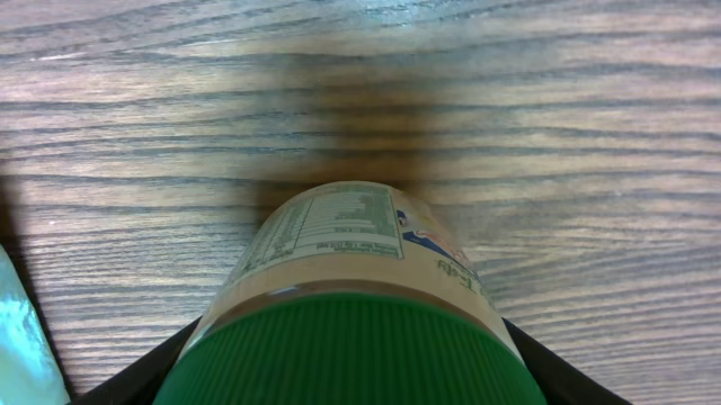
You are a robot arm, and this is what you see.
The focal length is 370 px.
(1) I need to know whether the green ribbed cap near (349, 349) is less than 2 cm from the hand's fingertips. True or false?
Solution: false
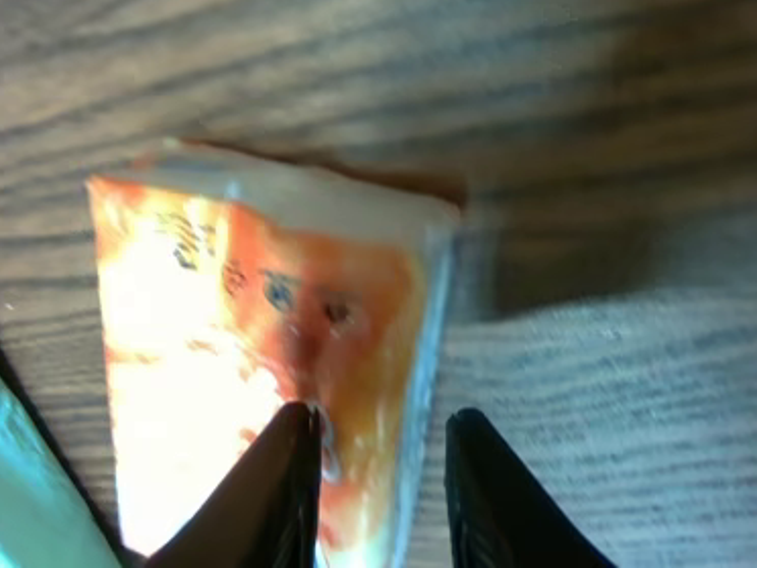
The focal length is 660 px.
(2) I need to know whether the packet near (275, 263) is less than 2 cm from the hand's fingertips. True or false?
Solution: false
